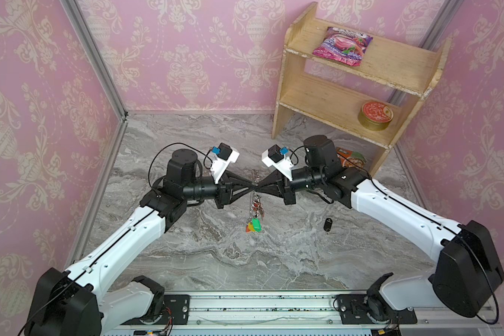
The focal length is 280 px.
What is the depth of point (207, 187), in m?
0.658
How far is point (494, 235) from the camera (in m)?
0.747
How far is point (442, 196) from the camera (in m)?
0.946
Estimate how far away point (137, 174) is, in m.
1.034
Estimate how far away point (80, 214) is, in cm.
96.6
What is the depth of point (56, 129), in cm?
84.0
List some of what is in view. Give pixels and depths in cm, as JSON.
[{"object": "red round tin", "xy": [373, 115], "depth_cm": 87.6}, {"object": "wooden two-tier shelf", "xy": [416, 67], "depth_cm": 75.0}, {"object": "pink snack packet", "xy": [347, 47], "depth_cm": 75.8}, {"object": "right aluminium corner post", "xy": [437, 30], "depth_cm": 93.4}, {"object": "green orange food packet", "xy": [352, 158], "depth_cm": 105.4}]
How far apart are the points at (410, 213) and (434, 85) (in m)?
0.349
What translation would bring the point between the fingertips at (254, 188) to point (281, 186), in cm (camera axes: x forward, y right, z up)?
-4.4, 6.5, 1.3
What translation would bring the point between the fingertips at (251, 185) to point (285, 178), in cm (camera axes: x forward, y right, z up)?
-5.1, 8.1, 2.5
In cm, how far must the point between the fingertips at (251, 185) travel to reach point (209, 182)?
12.0
